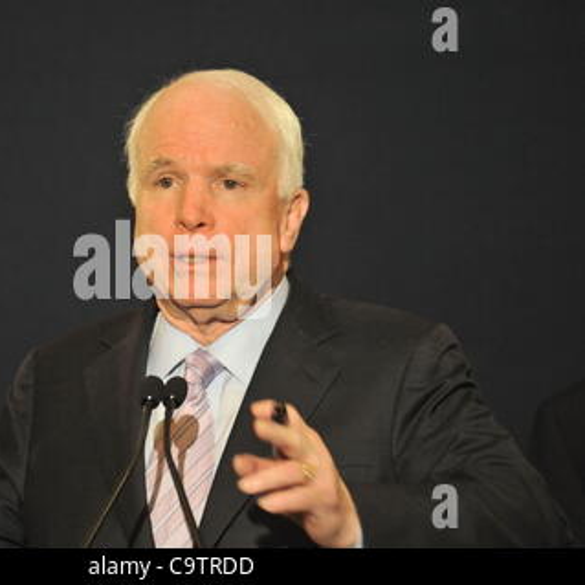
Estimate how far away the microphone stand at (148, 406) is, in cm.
175.7
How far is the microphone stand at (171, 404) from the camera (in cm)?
174.9
